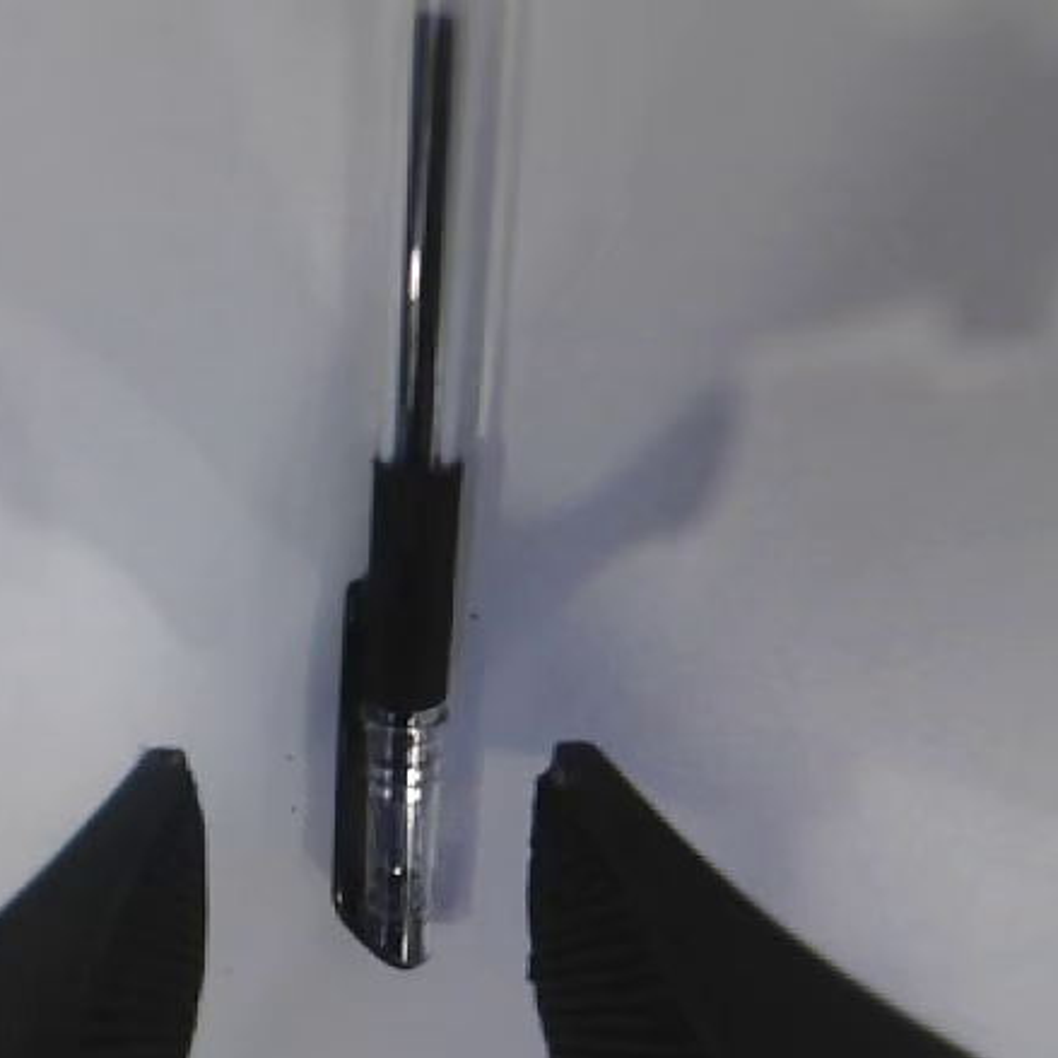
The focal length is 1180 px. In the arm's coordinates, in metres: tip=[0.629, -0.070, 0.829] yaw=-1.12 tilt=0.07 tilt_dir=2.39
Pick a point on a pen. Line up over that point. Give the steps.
Pen: pixel (413, 606)
Spot straight below the gripper: (371, 669)
Error right in the picture ≈ 0.005 m
Error up in the picture ≈ 0.008 m
Picture right, in the arm's axes = (cos(yaw), sin(yaw)) = (cos(-1.12), sin(-1.12)) = (0.436, -0.900)
Picture up, in the arm's axes = (-sin(yaw), cos(yaw)) = (0.900, 0.436)
Move = error right × picture right + error up × picture up = 0.005 × (0.436, -0.900) + 0.008 × (0.900, 0.436) = (0.009, -0.001) m
Goal = tip + move = (0.629, -0.070) + (0.009, -0.001) = (0.638, -0.071) m
Distance to move = √(0.009² + (-0.001)²) = 0.009 m
Lined up before moving (within 0.02 m)? 0.009 < 0.02, so yes
